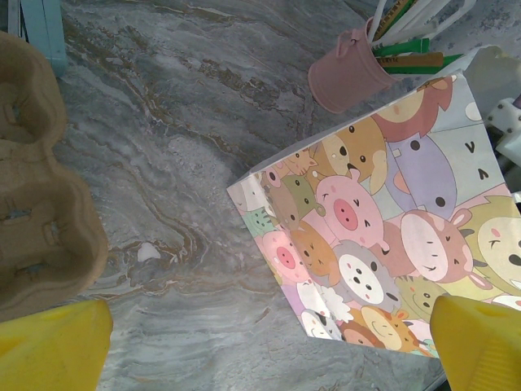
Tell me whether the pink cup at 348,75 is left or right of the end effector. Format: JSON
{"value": "right"}
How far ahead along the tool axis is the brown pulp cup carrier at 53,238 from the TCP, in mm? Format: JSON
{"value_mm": 153}
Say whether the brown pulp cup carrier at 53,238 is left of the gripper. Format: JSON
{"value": true}
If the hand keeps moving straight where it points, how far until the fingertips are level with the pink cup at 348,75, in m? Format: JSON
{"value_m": 0.413}
